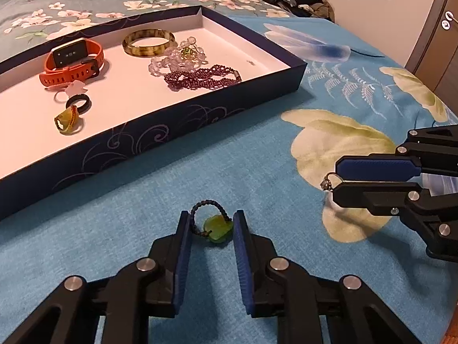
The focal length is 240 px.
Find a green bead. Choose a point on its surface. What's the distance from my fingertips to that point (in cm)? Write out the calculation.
Where the fingertips would meet: pixel (210, 220), depth ≈ 13.1 cm
Green bead: pixel (220, 229), depth ≈ 12.2 cm
Ahead = object depth - fingertip depth = 12.2 - 13.1 = -0.9 cm
Right of the fingertips ≈ 0.5 cm
Down from the fingertips ≈ 0.3 cm
Total distance = √(ahead² + right² + down²) = √((-0.9)² + 0.5² + 0.3²) = 1.1 cm
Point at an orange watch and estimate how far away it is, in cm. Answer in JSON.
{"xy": [74, 67], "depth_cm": 18.8}
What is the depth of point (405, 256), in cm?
11.9
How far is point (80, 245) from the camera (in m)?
0.112
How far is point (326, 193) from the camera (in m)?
0.151
